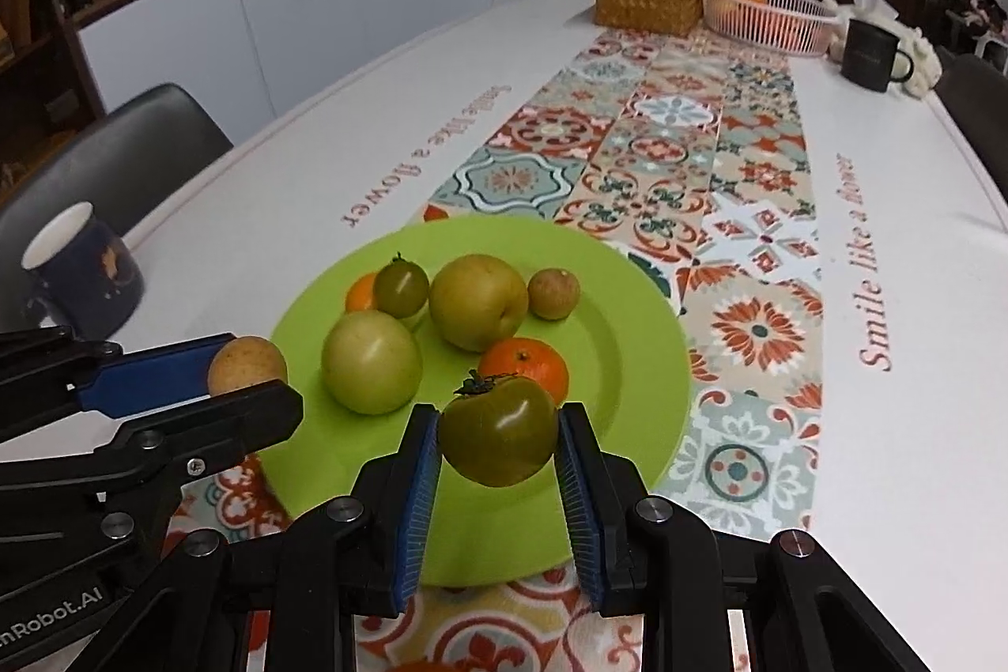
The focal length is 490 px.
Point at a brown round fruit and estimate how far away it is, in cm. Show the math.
Location: (553, 289)
Edges: (554, 268), (554, 320)
Size in the image = 320 - 268 = 52 px
Real size ~ 2.7 cm
Depth = focal length * real size / size in the image = 490 * 2.7 / 52 = 25.4 cm
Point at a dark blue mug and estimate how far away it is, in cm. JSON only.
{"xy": [88, 282], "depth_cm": 26.1}
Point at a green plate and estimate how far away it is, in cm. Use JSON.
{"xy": [624, 350], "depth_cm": 23.5}
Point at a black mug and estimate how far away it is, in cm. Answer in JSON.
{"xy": [870, 54], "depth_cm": 48.9}
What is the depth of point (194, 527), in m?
0.19
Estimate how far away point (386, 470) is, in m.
0.09
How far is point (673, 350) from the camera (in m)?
0.22
